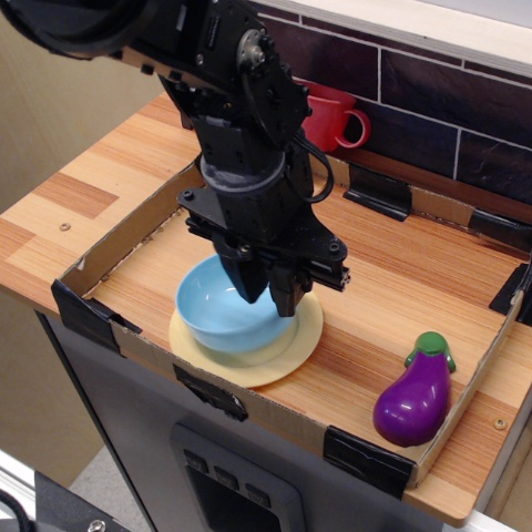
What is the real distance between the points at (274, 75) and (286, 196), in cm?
7.8
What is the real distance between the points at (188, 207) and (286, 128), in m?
0.09
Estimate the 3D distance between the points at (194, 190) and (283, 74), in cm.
11.2
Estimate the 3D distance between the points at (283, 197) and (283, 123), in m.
0.05
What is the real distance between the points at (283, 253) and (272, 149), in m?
0.07
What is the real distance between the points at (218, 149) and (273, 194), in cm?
3.9
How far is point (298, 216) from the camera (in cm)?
35.7
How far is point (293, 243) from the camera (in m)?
0.35
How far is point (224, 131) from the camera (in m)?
0.29
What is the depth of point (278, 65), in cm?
27.9
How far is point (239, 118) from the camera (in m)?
0.29
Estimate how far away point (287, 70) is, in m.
0.31
